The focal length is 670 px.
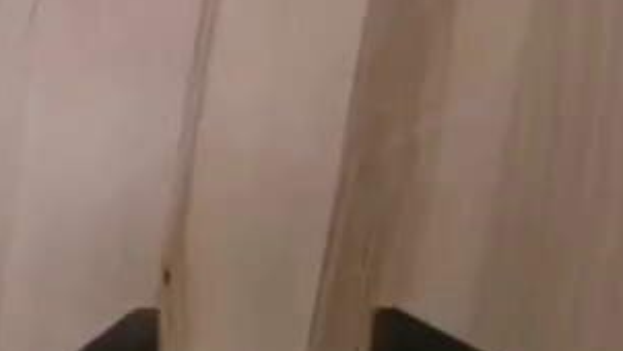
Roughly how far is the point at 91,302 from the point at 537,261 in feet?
0.437

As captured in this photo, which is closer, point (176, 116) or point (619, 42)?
point (176, 116)

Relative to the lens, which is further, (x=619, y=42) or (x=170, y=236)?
(x=619, y=42)

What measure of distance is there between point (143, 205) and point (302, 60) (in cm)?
6.2

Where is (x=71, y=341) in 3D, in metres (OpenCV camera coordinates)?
(-0.072, 0.050, 0.189)

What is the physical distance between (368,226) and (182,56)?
7.4cm

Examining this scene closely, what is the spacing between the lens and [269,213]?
198mm

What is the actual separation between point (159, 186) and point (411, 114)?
7.6 cm

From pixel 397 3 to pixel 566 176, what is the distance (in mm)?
71

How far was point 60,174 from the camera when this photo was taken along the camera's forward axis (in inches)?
7.40

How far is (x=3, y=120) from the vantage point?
185 mm

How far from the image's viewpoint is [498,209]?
0.684ft

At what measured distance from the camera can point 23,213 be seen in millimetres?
186

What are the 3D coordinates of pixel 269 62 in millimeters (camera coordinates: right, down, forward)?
(-13, -32, 198)

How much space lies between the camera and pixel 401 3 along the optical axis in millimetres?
204

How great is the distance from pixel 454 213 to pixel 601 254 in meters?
0.046

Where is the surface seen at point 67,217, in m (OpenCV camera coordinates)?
(-0.072, 0.012, 0.188)

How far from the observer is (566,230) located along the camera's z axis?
21.2 centimetres

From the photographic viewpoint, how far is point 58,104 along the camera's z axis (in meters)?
0.188

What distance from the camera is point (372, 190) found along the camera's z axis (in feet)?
0.665
